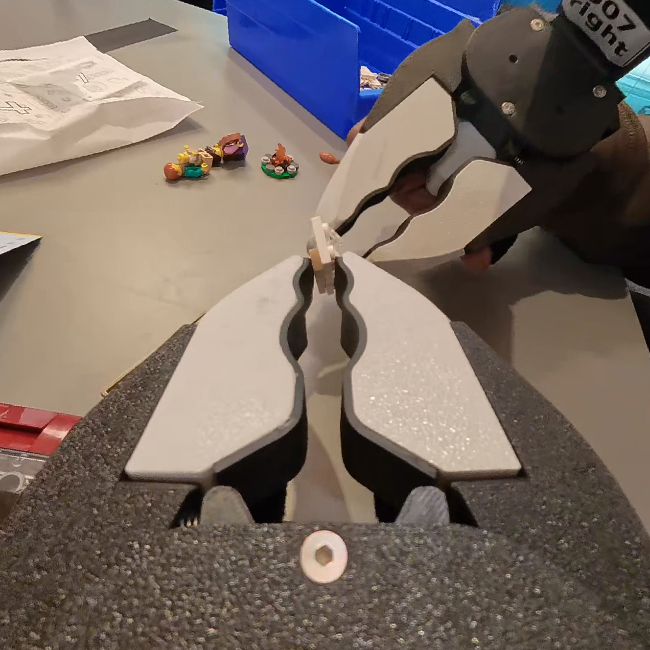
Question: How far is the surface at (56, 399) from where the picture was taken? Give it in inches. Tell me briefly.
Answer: Maybe 7.2 inches.

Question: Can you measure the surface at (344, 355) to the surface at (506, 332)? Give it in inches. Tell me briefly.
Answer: I get 4.6 inches.

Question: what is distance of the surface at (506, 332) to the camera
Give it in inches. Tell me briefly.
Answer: Estimated at 10.4 inches.

